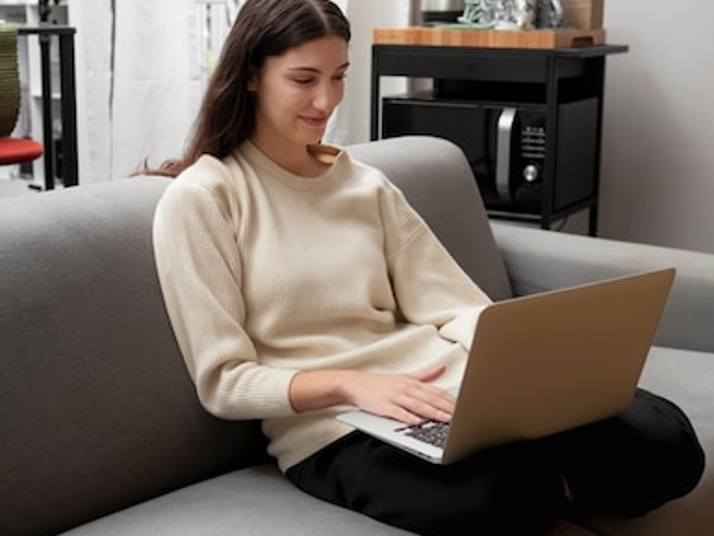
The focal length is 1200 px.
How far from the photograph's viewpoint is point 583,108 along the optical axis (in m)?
3.29

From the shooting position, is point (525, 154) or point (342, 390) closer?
point (342, 390)

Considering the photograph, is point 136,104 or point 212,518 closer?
point 212,518

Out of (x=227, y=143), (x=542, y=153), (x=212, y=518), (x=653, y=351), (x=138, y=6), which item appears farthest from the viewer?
(x=138, y=6)

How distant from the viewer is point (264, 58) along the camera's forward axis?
5.86 feet

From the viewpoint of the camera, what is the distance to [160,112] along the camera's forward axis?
437 cm

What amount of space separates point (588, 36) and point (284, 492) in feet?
6.49

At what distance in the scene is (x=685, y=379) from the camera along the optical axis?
86.5 inches

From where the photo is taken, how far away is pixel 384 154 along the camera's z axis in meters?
2.37

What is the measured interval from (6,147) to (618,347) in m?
1.92

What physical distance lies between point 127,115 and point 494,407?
10.6 feet

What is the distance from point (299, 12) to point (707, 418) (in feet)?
3.13

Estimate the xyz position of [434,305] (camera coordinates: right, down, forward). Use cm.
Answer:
(12, 6, 194)

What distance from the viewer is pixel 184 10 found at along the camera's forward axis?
4.25 meters

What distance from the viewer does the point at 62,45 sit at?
10.6 ft

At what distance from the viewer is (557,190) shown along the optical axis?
3.15 meters

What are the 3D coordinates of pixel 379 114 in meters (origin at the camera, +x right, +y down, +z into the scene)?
(0.06, -0.44, 3.42)

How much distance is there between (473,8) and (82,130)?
194 centimetres

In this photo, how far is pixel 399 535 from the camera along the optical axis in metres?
1.50

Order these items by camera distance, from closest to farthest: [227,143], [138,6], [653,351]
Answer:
1. [227,143]
2. [653,351]
3. [138,6]

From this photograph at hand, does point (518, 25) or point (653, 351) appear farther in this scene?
point (518, 25)

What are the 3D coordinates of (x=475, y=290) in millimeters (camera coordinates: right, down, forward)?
(195, 37, 1990)

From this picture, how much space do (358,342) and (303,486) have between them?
0.25 meters
